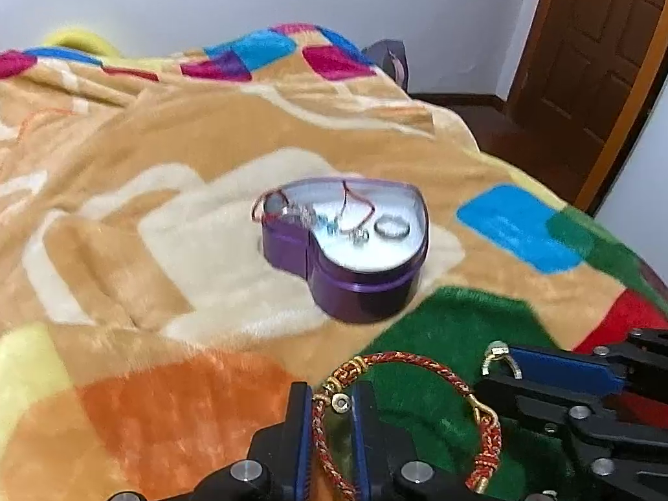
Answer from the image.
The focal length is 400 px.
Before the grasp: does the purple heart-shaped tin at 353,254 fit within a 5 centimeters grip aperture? No.
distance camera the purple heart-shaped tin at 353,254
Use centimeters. ~20.1 centimeters.
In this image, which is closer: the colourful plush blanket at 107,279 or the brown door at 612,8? The colourful plush blanket.
